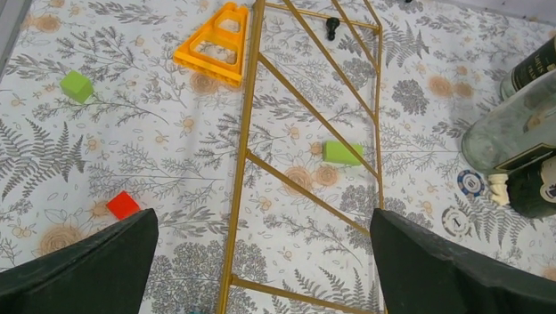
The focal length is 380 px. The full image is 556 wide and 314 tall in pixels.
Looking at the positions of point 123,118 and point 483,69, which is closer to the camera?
point 123,118

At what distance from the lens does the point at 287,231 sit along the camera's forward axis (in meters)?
0.460

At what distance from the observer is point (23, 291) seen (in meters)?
0.069

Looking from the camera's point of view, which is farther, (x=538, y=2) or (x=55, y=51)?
(x=538, y=2)

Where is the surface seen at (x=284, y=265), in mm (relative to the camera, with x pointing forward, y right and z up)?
(443, 8, -127)

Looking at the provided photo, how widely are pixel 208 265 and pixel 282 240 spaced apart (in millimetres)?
91

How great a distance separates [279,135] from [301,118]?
1.66 inches

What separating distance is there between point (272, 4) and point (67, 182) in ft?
1.272

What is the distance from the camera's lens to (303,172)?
1.624 feet

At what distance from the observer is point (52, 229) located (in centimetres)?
40.7

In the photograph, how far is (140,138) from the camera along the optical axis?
0.469 meters

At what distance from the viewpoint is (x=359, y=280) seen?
1.487 feet

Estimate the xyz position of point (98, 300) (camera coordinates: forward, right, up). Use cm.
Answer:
(9.6, -4.6, -3.7)

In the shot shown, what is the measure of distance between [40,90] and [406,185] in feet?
1.595

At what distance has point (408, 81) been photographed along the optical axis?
1.943 ft

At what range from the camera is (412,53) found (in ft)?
2.022

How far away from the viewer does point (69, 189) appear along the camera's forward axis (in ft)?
1.404

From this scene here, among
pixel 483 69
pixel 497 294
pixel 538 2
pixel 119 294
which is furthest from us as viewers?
pixel 538 2

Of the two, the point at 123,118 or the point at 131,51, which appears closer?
the point at 123,118

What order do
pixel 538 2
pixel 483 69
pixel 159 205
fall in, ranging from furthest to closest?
1. pixel 538 2
2. pixel 483 69
3. pixel 159 205

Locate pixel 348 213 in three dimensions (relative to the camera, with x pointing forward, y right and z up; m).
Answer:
(0.485, 0.089, -0.073)

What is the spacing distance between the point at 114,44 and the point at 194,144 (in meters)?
0.182

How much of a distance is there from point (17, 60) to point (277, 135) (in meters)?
0.344
